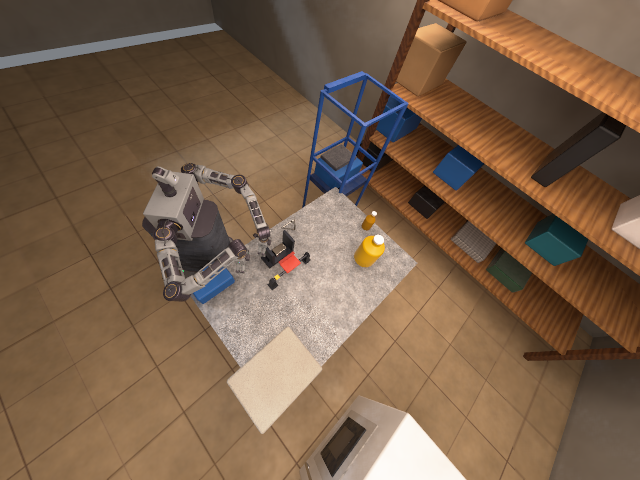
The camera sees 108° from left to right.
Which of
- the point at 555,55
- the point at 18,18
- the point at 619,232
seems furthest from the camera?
the point at 18,18

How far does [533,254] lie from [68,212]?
4679 mm

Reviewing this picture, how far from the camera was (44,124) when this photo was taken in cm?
301.9

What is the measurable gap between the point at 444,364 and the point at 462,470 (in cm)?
81.5

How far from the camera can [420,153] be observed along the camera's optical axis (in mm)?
2487

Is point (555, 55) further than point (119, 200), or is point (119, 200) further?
point (119, 200)

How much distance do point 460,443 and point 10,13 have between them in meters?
7.62

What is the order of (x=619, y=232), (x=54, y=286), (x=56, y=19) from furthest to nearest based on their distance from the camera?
1. (x=56, y=19)
2. (x=54, y=286)
3. (x=619, y=232)

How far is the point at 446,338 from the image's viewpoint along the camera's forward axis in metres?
2.55

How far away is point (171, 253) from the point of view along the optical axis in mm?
1311

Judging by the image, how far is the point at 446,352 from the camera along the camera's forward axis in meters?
2.48

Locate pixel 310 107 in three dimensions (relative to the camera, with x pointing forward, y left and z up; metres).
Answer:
(4.094, 0.167, 2.331)

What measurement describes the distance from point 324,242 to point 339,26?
9.828 ft

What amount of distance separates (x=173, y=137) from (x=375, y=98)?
287.0cm

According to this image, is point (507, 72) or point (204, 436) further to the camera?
point (507, 72)

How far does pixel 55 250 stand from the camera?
7.642 feet

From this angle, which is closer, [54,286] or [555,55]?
[555,55]

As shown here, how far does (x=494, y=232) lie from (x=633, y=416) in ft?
6.33

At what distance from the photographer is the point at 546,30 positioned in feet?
5.58

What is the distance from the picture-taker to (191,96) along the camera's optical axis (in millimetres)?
3728

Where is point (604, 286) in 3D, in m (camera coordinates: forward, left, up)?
(2.033, -2.485, -0.406)

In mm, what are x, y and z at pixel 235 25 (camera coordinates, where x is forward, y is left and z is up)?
(4501, 1634, 4148)

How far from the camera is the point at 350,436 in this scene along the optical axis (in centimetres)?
159.1
